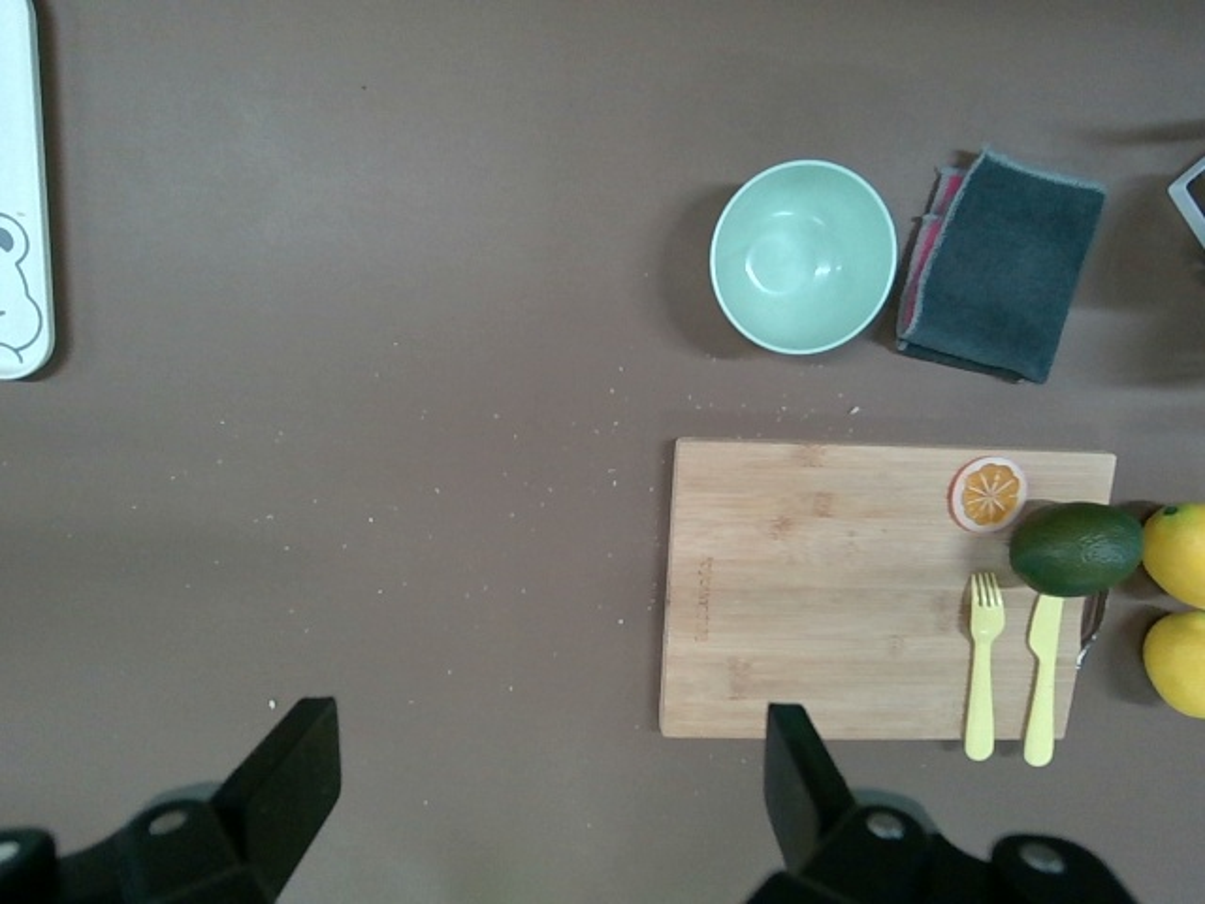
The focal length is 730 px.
| the pale green bowl at (804, 234) - width (centimeters) | 12 |
